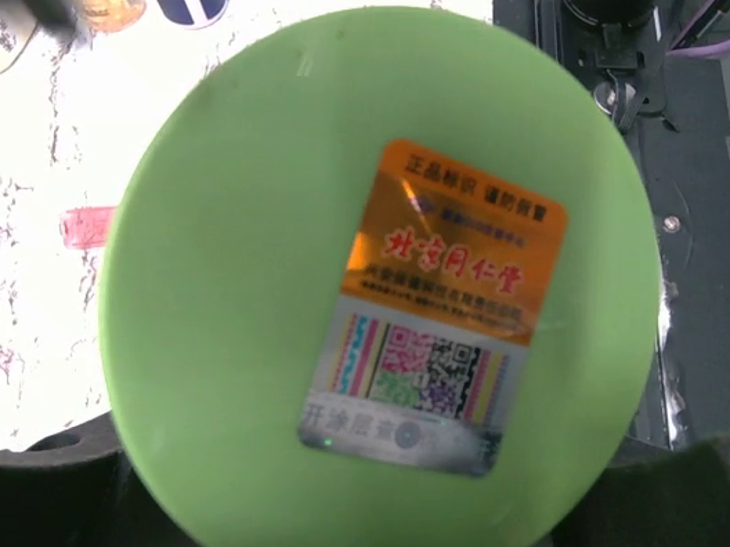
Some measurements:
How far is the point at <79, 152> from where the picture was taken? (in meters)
0.379m
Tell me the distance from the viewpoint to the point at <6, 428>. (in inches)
12.3in
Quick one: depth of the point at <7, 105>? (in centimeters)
39.7cm
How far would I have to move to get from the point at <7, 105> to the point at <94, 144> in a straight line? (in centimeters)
7.9cm
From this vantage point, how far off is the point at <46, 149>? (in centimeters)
38.1cm
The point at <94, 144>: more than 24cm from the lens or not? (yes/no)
yes
